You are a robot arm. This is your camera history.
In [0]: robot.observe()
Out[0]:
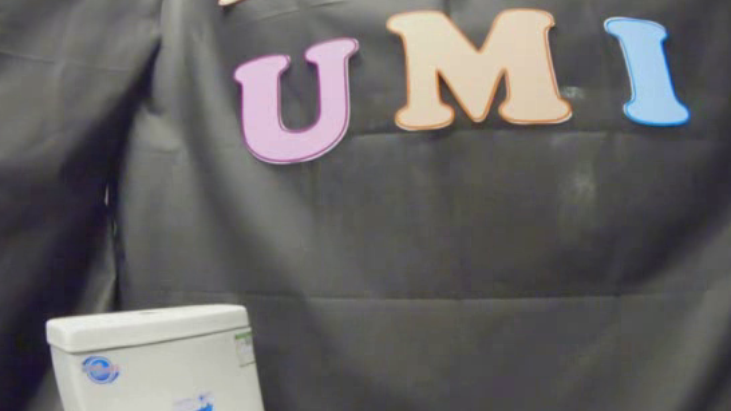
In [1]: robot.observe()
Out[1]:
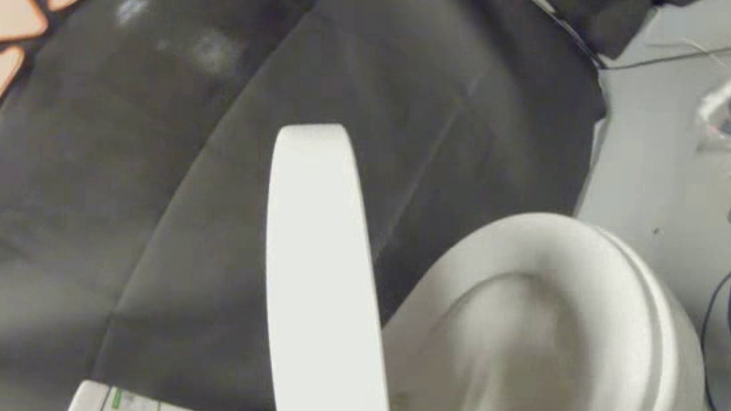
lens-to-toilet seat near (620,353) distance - 21.3 centimetres
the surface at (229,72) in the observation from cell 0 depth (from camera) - 100.2 centimetres
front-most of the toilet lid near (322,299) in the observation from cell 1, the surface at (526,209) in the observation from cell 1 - the toilet lid near (322,299) in the observation from cell 1
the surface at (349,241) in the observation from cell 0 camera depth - 86.9 centimetres
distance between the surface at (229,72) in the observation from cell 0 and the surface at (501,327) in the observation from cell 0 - 90.3 centimetres
